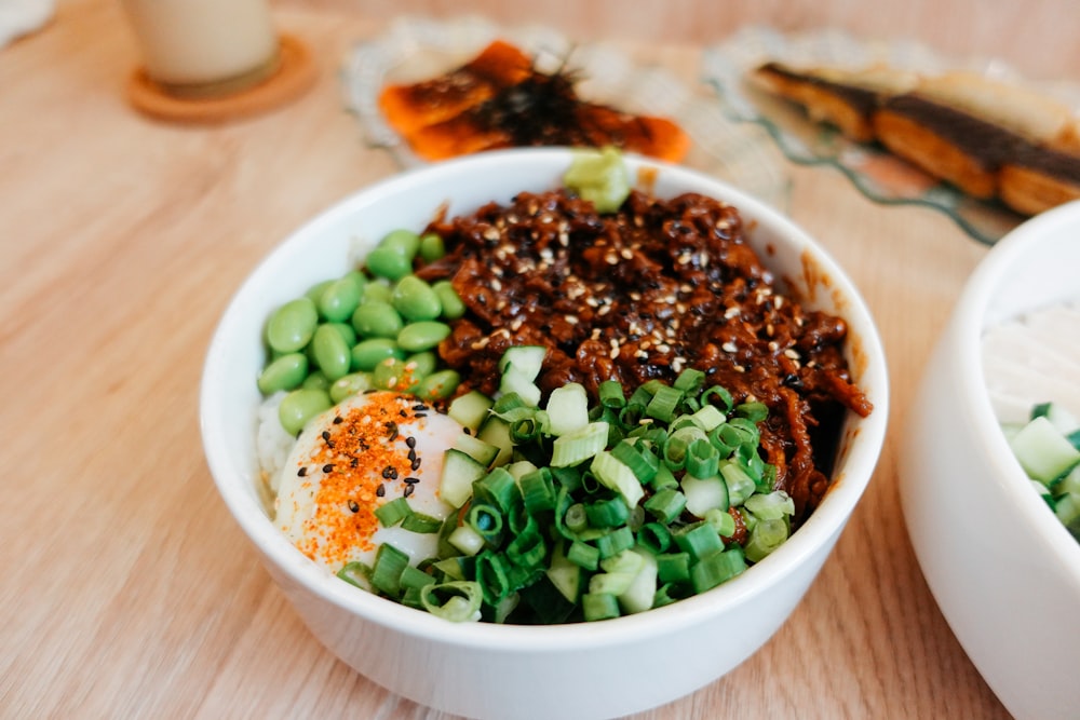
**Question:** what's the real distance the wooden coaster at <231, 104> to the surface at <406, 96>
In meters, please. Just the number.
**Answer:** 0.086

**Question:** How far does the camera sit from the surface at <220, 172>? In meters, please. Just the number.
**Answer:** 0.448

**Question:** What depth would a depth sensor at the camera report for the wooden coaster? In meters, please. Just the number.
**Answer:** 0.480

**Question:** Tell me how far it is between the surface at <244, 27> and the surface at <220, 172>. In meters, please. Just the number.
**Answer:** 0.075

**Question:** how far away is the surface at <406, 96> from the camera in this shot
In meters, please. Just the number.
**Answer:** 0.455

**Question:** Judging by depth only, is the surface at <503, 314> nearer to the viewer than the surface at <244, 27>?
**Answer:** Yes.

